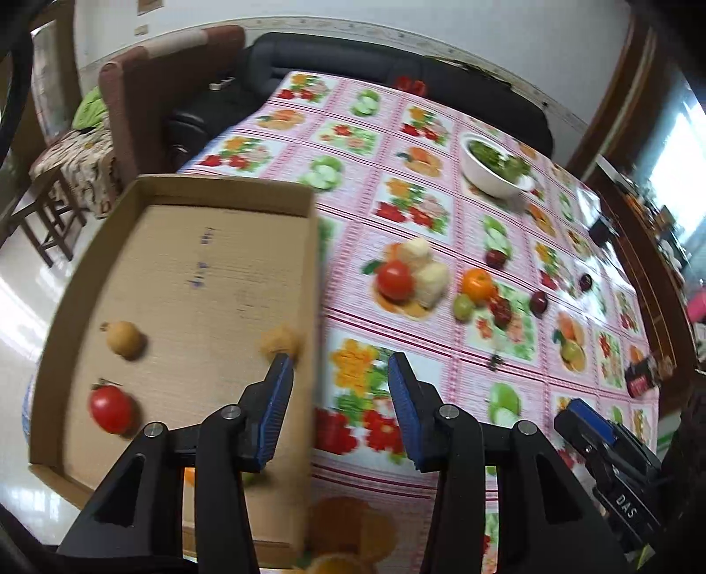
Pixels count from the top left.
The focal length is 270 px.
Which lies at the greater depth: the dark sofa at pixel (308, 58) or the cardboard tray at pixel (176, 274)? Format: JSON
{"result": "dark sofa"}

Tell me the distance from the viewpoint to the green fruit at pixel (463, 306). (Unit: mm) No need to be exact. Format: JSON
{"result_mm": 233}

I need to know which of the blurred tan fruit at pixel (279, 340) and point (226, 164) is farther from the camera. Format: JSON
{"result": "point (226, 164)"}

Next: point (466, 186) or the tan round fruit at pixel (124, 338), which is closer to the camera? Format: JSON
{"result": "tan round fruit at pixel (124, 338)"}

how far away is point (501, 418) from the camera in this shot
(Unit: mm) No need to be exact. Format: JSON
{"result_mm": 192}

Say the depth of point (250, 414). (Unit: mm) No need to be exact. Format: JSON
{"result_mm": 77}

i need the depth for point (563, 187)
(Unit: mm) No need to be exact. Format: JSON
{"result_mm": 457}

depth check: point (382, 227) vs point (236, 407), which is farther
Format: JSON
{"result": "point (382, 227)"}

